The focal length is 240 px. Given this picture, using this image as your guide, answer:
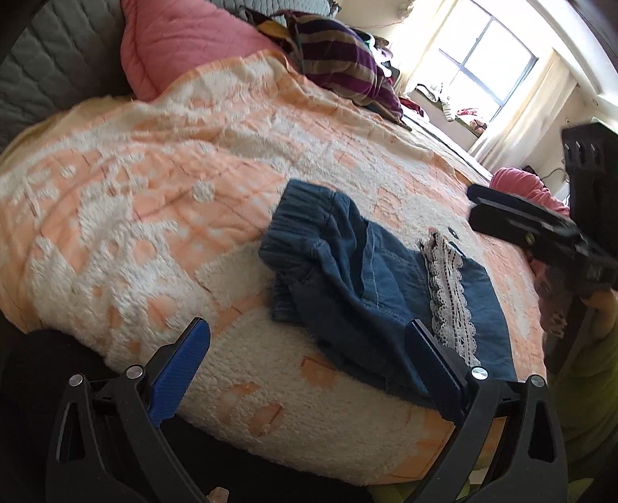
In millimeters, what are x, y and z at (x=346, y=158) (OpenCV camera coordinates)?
(64, -157, 388)

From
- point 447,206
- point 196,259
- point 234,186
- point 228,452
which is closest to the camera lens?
point 228,452

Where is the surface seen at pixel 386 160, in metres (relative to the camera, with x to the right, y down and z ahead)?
(0.169, -0.197, 0.480)

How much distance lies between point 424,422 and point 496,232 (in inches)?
6.24

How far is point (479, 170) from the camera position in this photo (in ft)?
3.81

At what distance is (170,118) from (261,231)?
0.22 metres

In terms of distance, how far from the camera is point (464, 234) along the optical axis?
426mm

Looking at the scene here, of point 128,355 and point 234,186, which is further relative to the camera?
point 234,186

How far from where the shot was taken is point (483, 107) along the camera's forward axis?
6.976ft

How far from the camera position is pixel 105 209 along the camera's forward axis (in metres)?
0.13

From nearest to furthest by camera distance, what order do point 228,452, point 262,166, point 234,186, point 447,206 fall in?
point 228,452 → point 234,186 → point 262,166 → point 447,206

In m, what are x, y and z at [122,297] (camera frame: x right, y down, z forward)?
(-0.107, 0.026, 0.108)

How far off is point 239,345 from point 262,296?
0.04 m

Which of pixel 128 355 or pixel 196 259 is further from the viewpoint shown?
pixel 196 259

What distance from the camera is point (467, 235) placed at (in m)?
0.44

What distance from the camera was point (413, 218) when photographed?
360mm

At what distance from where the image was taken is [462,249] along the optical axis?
0.37 m

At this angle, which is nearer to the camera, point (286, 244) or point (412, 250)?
point (286, 244)

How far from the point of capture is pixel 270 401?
0.12 metres

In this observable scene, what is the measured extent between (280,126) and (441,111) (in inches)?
109.26

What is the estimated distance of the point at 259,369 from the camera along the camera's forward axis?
133 mm

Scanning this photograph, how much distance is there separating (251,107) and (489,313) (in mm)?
502

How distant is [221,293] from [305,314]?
55mm
